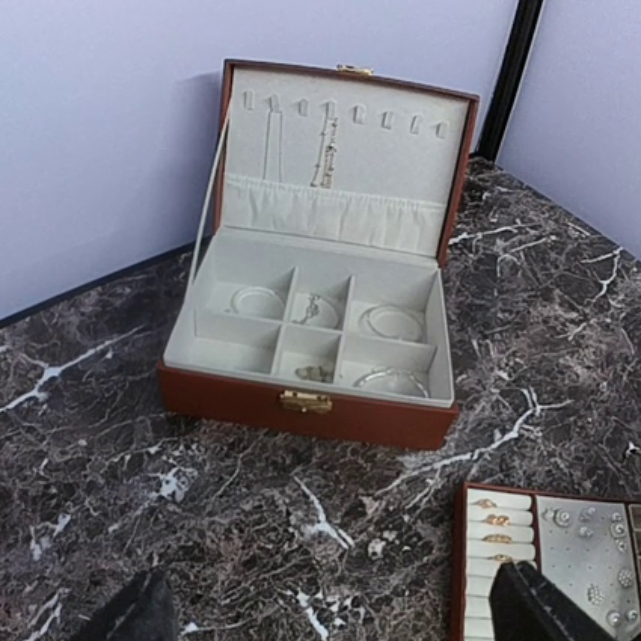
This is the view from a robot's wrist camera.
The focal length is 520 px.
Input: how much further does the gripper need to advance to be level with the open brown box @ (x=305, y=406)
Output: 0.259 metres
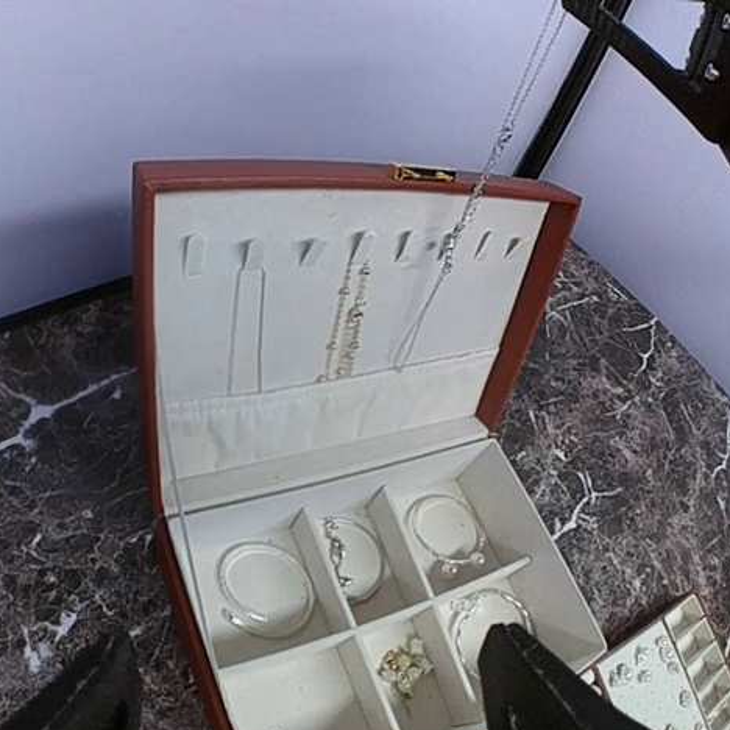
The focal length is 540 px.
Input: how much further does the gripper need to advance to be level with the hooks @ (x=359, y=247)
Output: 0.178 metres
